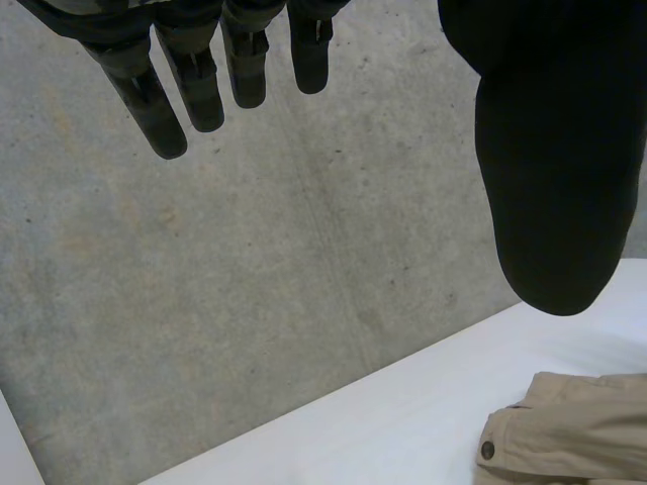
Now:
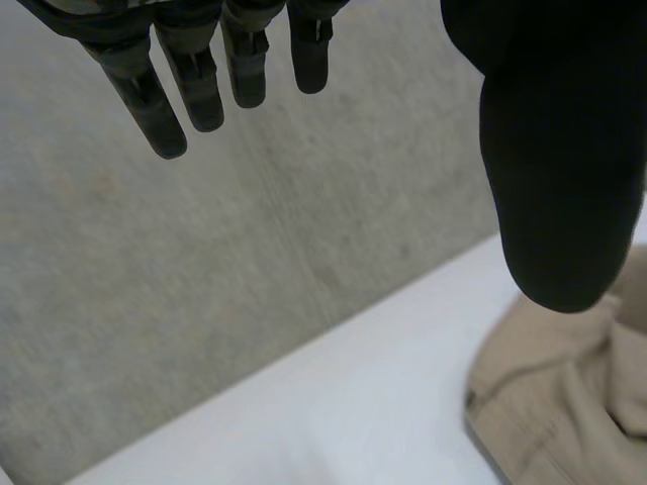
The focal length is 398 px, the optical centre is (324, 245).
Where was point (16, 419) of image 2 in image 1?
[62, 434]
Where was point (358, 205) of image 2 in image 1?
[407, 250]
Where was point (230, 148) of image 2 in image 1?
[287, 186]
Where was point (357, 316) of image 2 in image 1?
[398, 363]
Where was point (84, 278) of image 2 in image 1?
[138, 302]
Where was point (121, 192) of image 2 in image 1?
[182, 223]
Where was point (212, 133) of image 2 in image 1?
[271, 172]
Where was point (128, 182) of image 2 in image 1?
[189, 213]
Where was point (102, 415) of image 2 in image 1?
[140, 439]
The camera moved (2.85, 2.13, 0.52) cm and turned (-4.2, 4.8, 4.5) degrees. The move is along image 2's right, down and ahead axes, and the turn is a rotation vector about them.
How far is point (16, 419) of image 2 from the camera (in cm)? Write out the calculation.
Same point in image 1: (62, 434)
Lens distortion: small
Without the rotation = (62, 434) rotated by (4.2, -4.8, -4.5) degrees = (37, 431)
Shift in x = 37 - 16 = 21 px
Pixels from centre = 37 - 324 = -287 px
Depth = (focal length · move right - pixels from centre · move ahead) / shift = (398 · 2.85 - (-287) · 0.52) / 21 = (1134.3 - (-149.24)) / 21 = 1283.54 / 21 = 61.1 cm
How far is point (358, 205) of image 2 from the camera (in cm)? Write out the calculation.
Same point in image 1: (407, 250)
Lens distortion: small
Without the rotation = (407, 250) rotated by (4.2, -4.8, -4.5) degrees = (372, 216)
Shift in x = 372 - 358 = 14 px
Pixels from centre = 372 - 324 = 48 px
Depth = (focal length · move right - pixels from centre · move ahead) / shift = (398 · 2.85 - 48 · 0.52) / 14 = (1134.3 - 24.96) / 14 = 1109.34 / 14 = 79.2 cm
